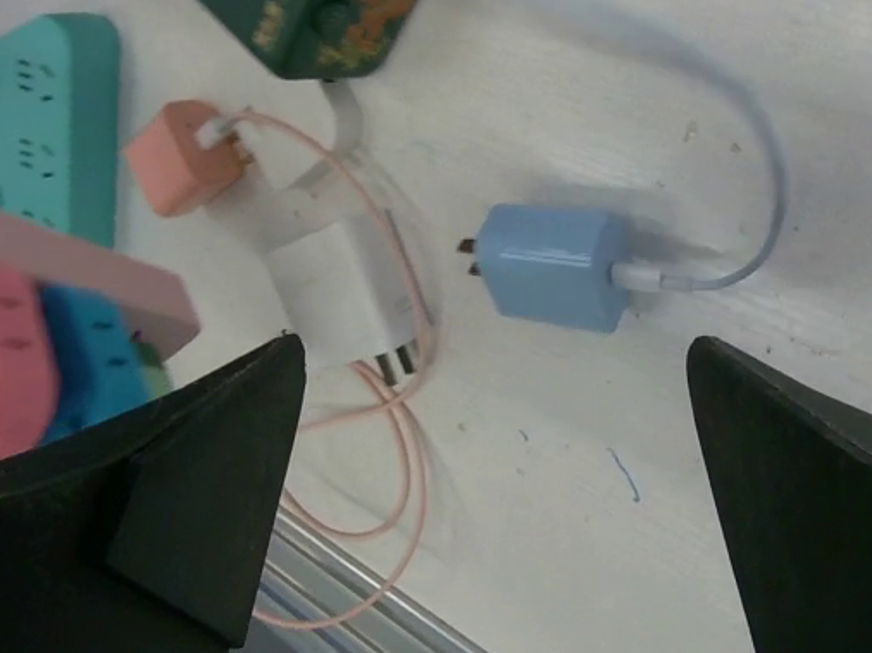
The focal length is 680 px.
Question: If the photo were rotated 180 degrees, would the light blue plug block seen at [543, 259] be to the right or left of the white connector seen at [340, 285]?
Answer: Left.

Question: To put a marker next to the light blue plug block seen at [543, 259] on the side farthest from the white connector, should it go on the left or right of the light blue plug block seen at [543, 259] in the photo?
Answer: Right.

